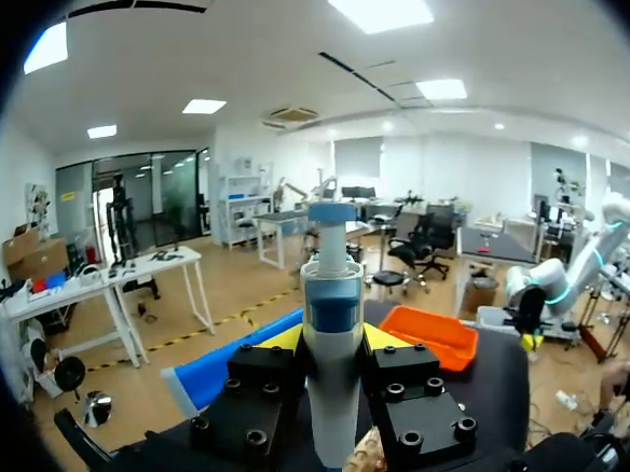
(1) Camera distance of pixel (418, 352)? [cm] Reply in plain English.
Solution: Maybe 8 cm.
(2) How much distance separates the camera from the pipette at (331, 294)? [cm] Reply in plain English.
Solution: Its depth is about 9 cm.
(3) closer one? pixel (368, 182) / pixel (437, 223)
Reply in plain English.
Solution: The closer one is pixel (437, 223).
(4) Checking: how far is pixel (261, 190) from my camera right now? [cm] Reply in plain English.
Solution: Pixel (261, 190) sits about 504 cm away.
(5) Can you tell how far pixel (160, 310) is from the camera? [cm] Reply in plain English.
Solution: Depth: 208 cm.
